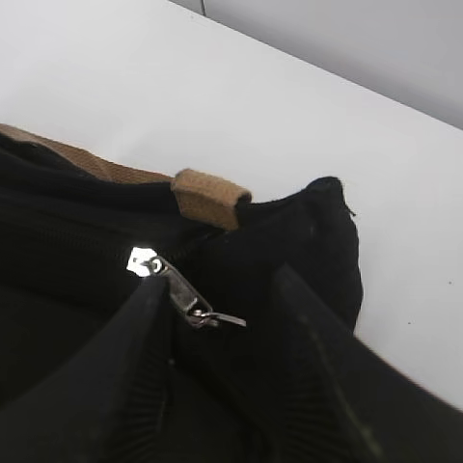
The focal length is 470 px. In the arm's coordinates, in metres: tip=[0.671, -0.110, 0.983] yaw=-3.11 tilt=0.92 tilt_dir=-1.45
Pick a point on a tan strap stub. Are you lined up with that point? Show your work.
Tan strap stub: at (206, 198)
Where the gripper would land if it went straight down: (254, 403)
Error right in the image ≈ -0.005 m
Error up in the image ≈ 0.038 m
Image right, in the arm's axes = (cos(yaw), sin(yaw)) = (cos(-3.11), sin(-3.11)) = (-1.000, -0.032)
Image up, in the arm's axes = (-sin(yaw), cos(yaw)) = (0.032, -1.000)
Move = error right * image right + error up * image up = -0.005 * (-1.000, -0.032) + 0.038 * (0.032, -1.000) = (0.006, -0.038) m
Goal = tip + move = (0.671, -0.110) + (0.006, -0.038) = (0.677, -0.148) m
Distance to move = sqrt(0.006^2 + (-0.038)^2) = 0.038 m
Lined up (within 0.02 m)? 0.038 >= 0.02, so no
